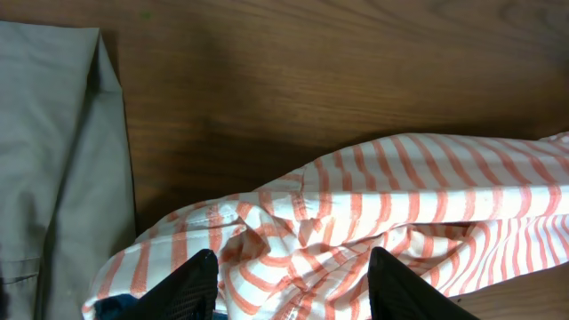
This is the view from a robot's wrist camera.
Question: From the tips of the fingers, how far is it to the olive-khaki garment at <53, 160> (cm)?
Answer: 19.4cm, roughly.

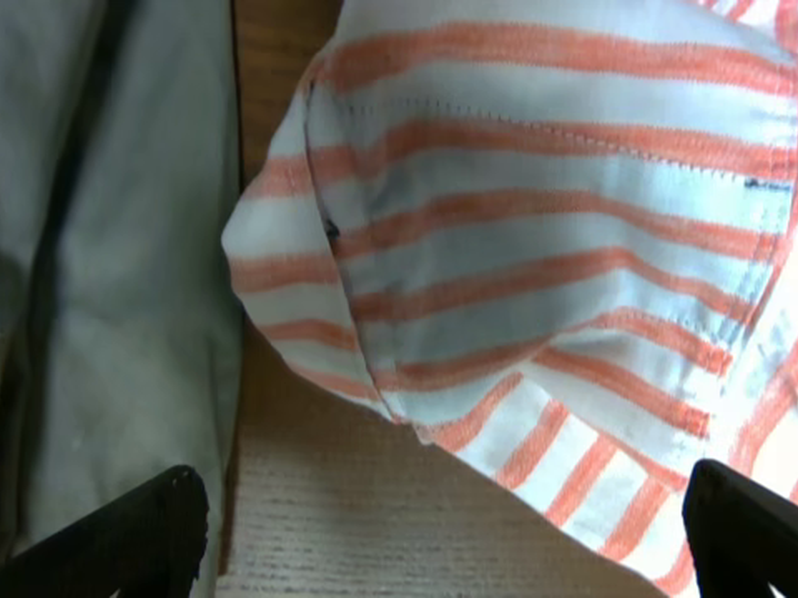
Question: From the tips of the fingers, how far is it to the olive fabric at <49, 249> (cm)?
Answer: 13.9cm, roughly.

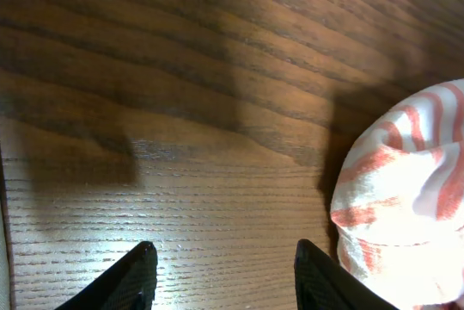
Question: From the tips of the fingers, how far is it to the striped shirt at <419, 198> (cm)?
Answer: 10.3cm, roughly.

